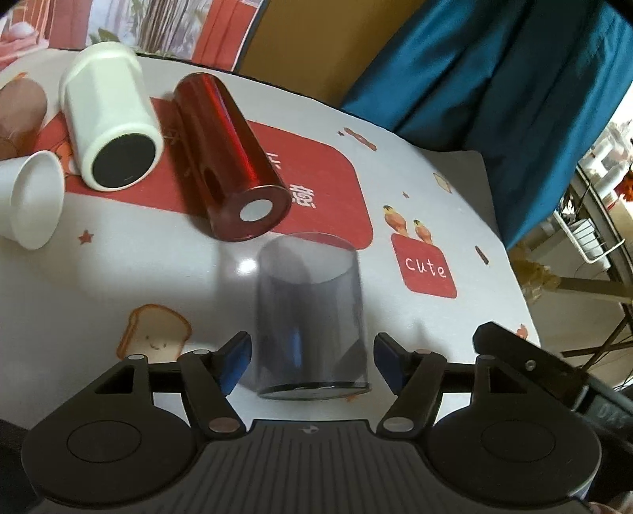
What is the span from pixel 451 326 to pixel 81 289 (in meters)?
0.338

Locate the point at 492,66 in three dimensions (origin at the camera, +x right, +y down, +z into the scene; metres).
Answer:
(0.297, -0.335, 0.334)

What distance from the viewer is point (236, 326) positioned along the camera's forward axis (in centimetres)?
18.8

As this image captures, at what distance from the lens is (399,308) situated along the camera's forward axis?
270 millimetres

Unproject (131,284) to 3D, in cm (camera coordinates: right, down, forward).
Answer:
(-11.7, 1.0, 16.6)

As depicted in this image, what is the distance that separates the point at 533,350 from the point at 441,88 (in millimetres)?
493

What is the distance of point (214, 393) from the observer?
7.3cm

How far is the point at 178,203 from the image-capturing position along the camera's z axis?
0.216 m

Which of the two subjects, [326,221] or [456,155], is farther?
[456,155]

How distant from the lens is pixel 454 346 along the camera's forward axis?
27.8cm

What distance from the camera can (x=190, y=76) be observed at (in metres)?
0.241

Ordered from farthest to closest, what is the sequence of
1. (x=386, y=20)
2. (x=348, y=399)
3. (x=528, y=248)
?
1. (x=528, y=248)
2. (x=386, y=20)
3. (x=348, y=399)

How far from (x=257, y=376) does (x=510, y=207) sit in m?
0.538

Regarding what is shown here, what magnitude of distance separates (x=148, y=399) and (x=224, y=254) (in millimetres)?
156

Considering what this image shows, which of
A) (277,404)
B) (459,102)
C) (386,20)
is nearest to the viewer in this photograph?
(277,404)

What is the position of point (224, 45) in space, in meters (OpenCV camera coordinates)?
(-0.199, -0.504, 0.506)

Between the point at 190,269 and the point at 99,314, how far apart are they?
72 millimetres

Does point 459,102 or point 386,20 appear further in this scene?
point 459,102

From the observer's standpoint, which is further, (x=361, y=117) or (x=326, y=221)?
(x=361, y=117)

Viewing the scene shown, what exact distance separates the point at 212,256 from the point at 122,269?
6.7cm

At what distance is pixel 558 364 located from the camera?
8.9cm

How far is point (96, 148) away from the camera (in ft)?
0.478

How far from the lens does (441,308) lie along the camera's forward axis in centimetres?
30.1
